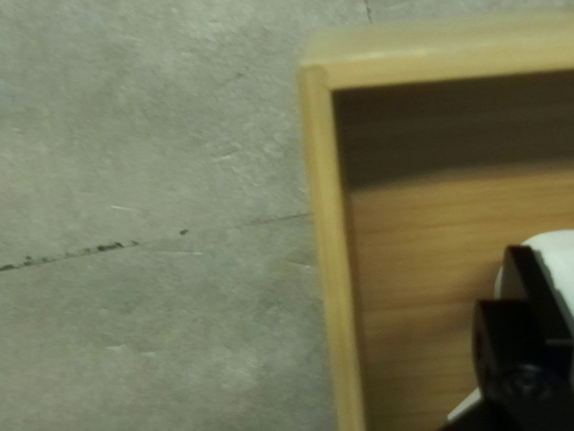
Determine the distance from the drawer at 327,254 to the surface at 326,167. Tell me briefly.
=> About 1.9 cm.
Which is closest to the camera between the drawer at 327,254 and the surface at 247,235? Tell me briefly.
=> Going with the drawer at 327,254.
Depth of the surface at 287,420 from the viewer? Tell me briefly.
=> 34.8 cm.
If I'm looking through this camera, how far away is the surface at 468,233? Tell me briefly.
=> Maybe 20.7 cm.
Going by depth from the camera, is the surface at 136,349 the nearer one relative to the surface at 326,167? Write 1 for yes and 0 for no.
=> 0
Tell me which of the surface at 41,16 and the surface at 445,331 is more distant from the lens. Tell me briefly.
=> Farther: the surface at 41,16
